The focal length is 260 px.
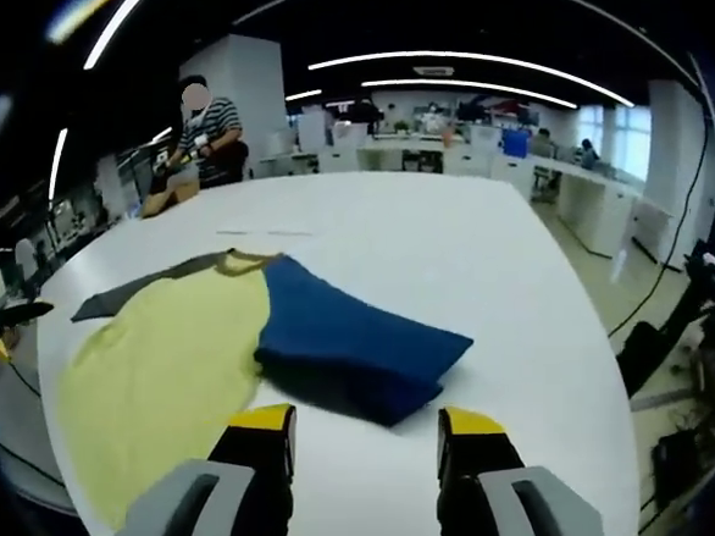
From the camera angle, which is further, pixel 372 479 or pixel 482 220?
pixel 482 220

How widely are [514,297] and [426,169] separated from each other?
176.20 inches

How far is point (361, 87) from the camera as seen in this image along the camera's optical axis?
171.17 inches

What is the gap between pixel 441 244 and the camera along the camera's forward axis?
15.74 inches

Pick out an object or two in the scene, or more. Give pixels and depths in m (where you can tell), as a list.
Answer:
- blue sleeve (360,341): 0.212 m
- person (201,139)

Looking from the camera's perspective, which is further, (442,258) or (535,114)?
(535,114)

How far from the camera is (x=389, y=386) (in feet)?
0.558

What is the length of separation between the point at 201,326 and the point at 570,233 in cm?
308.3

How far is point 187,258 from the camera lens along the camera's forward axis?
0.459 m

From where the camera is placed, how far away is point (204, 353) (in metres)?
0.215

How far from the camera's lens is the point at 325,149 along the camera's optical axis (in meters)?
2.296

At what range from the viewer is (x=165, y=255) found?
496 mm

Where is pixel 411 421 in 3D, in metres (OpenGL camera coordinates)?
(0.037, -0.104, -0.151)

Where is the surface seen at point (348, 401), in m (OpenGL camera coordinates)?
(-0.007, -0.098, -0.174)

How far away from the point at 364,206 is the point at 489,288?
0.369 meters

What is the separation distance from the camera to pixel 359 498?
4.25 inches

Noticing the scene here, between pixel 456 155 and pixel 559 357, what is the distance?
2.135m

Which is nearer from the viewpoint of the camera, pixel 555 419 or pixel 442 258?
pixel 555 419
